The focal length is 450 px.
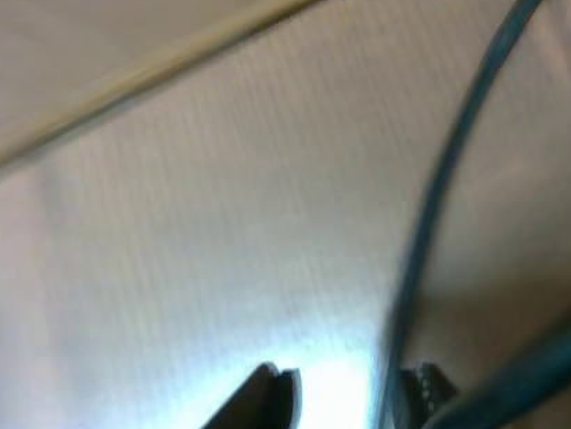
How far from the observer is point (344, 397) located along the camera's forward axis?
0.419 feet

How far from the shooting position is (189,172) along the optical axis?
165mm

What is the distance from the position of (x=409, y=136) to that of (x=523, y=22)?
4.5 centimetres

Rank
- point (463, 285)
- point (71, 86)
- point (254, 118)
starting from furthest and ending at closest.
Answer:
point (71, 86)
point (254, 118)
point (463, 285)

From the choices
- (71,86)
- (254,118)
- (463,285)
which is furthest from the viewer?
(71,86)

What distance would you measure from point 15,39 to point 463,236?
15.4 centimetres

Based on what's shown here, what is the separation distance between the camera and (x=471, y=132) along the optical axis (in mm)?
124

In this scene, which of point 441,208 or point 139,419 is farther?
point 139,419

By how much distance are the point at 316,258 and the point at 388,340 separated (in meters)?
0.033

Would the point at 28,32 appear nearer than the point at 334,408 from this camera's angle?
No

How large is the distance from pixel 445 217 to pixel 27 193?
166 millimetres

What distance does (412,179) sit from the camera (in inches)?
5.10

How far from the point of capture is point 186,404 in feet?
0.492

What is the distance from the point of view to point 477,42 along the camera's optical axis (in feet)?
0.416

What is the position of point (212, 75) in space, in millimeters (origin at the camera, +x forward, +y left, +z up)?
(166, 25, 49)

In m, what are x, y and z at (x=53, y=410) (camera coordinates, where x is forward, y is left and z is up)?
(0.175, 0.084, -0.072)

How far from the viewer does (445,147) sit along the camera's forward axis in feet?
0.415

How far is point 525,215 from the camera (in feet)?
0.376

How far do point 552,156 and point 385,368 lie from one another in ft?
0.245

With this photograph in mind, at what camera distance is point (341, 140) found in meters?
0.141

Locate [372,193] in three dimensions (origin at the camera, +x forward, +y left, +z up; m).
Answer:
(0.134, -0.026, 0.006)

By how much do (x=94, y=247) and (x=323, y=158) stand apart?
0.095m

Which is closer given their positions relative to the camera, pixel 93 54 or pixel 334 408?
pixel 334 408
